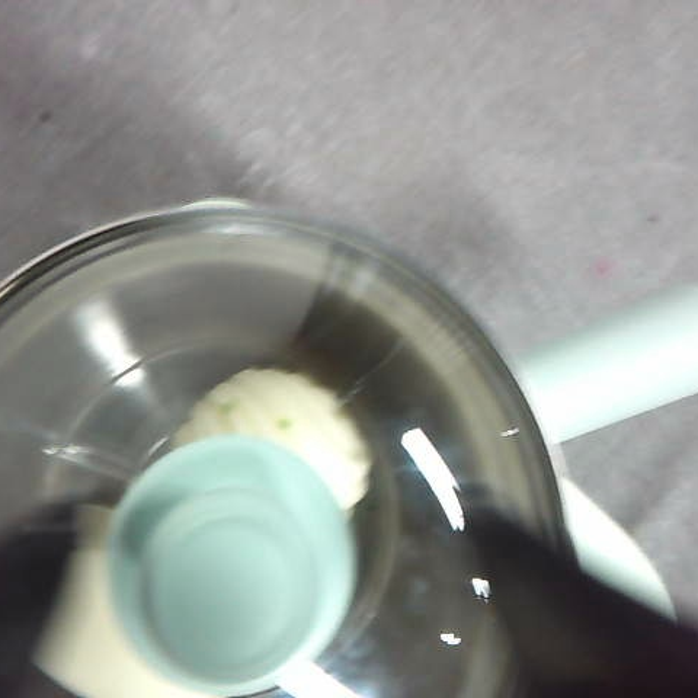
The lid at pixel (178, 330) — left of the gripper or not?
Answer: yes
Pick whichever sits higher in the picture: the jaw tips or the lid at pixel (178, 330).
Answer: the lid at pixel (178, 330)
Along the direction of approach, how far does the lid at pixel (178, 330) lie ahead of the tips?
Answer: roughly 0.050 metres
